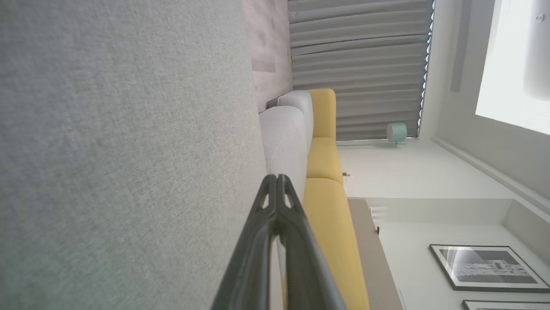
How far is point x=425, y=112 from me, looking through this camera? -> approx. 3.2 metres
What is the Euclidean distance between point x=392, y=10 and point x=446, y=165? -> approx. 2.3 metres
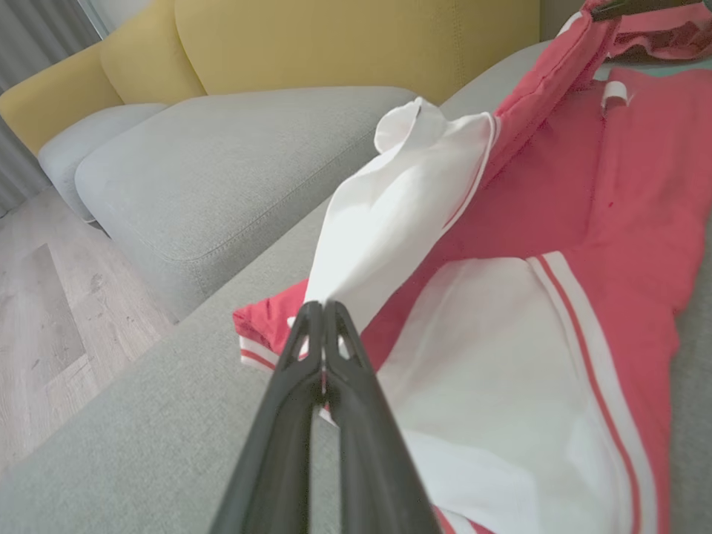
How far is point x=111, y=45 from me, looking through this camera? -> approx. 1.7 metres
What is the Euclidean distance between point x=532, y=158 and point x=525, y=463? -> approx. 0.2 metres
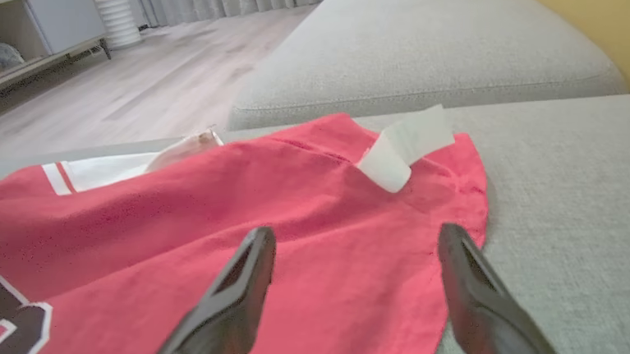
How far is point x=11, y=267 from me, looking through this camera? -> approx. 0.2 metres
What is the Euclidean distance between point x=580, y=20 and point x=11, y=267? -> approx. 0.8 metres
